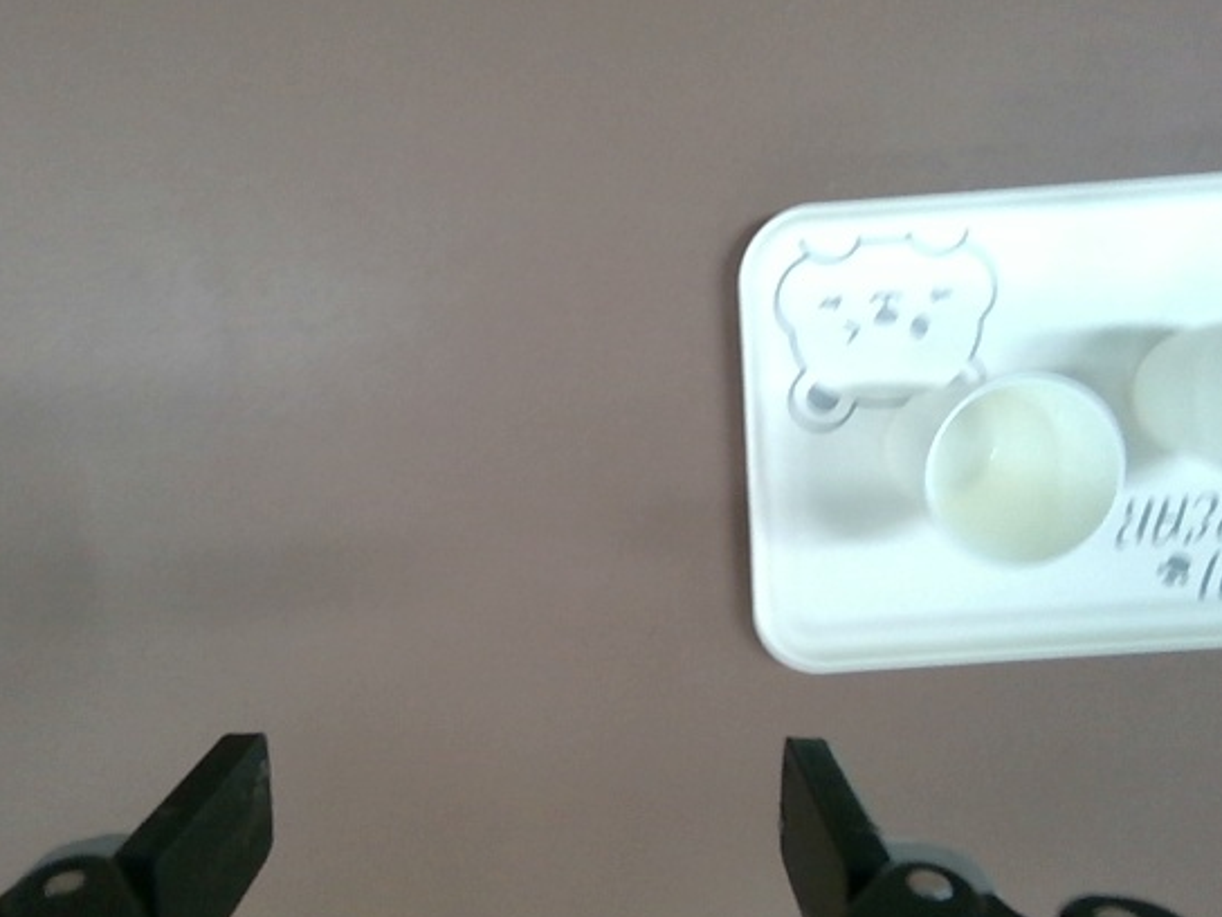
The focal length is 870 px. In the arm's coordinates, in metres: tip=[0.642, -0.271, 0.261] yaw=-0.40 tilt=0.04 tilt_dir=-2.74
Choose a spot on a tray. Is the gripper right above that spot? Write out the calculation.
Tray: pixel (800, 583)
Going straight down, the gripper lands at: (573, 519)
Error right in the picture ≈ 0.111 m
Error up in the picture ≈ -0.034 m
Picture right, in the arm's axes = (cos(yaw), sin(yaw)) = (cos(-0.40), sin(-0.40)) = (0.921, -0.389)
Picture up, in the arm's axes = (-sin(yaw), cos(yaw)) = (0.389, 0.921)
Move = error right × picture right + error up × picture up = 0.111 × (0.921, -0.389) + (-0.034) × (0.389, 0.921) = (0.089, -0.074) m
Target = tip + move = (0.642, -0.271) + (0.089, -0.074) = (0.731, -0.345) m
Length of the move = √(0.089² + (-0.074)²) = 0.116 m
Lined up (within 0.02 m)? 0.116 ≥ 0.02, so no
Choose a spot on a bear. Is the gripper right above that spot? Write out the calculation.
Bear: pixel (888, 327)
Going straight down, the gripper lands at: (573, 519)
Error right in the picture ≈ 0.150 m
Error up in the picture ≈ 0.090 m
Picture right, in the arm's axes = (cos(yaw), sin(yaw)) = (cos(-0.40), sin(-0.40)) = (0.921, -0.389)
Picture up, in the arm's axes = (-sin(yaw), cos(yaw)) = (0.389, 0.921)
Move = error right × picture right + error up × picture up = 0.150 × (0.921, -0.389) + 0.090 × (0.389, 0.921) = (0.173, 0.025) m
Target = tip + move = (0.642, -0.271) + (0.173, 0.025) = (0.815, -0.246) m
Length of the move = √(0.173² + 0.025²) = 0.175 m
Lined up (within 0.02 m)? 0.175 ≥ 0.02, so no
